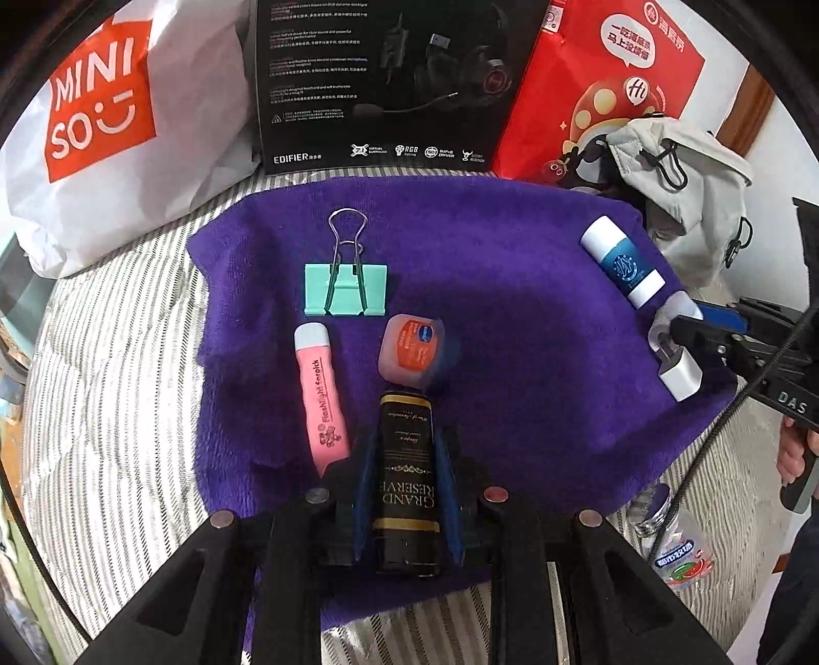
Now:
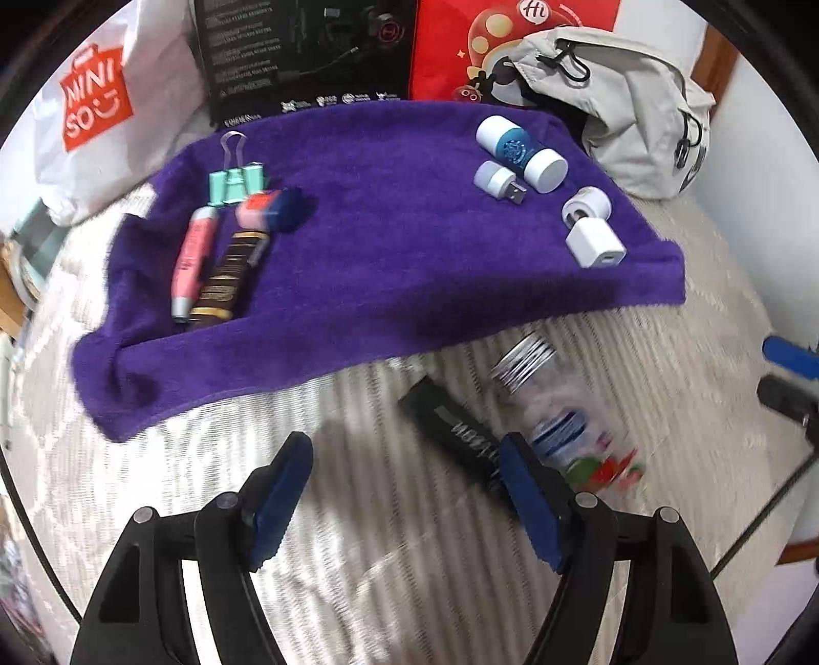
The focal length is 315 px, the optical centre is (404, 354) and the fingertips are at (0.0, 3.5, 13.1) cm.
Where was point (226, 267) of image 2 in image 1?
[404, 452]
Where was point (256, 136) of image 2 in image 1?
[349, 202]
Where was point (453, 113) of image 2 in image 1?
[559, 202]
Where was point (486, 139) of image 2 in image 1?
[593, 245]
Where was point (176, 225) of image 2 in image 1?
[270, 353]
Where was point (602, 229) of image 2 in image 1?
[694, 365]
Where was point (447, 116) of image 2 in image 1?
[551, 204]
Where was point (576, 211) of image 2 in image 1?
[661, 333]
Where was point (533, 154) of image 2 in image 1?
[644, 276]
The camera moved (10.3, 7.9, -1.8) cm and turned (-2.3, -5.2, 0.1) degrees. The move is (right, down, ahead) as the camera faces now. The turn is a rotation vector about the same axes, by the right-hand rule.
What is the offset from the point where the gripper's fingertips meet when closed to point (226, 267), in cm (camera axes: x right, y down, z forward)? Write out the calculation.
Same point in image 1: (404, 452)
Lens distortion: too large to triangulate
Estimated depth ~ 14.4 cm
Right of the camera ~ -9.5 cm
Down from the camera ~ -4.6 cm
From the fingertips = (right, down, depth) - fingertips = (-9.5, -4.6, 14.4) - (0.0, 3.5, 13.1) = (-9.5, -8.1, 1.3) cm
Is that point where the fingertips would close? no
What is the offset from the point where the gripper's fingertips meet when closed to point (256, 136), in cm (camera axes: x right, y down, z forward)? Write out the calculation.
Same point in image 1: (349, 202)
Lens distortion: too large to triangulate
Estimated depth ~ 18.8 cm
Right of the camera ~ -11.9 cm
Down from the camera ~ -17.6 cm
From the fingertips = (right, down, depth) - fingertips = (-11.9, -17.6, 18.8) - (0.0, 3.5, 13.1) = (-11.9, -21.1, 5.7) cm
Is that point where the fingertips would close? no
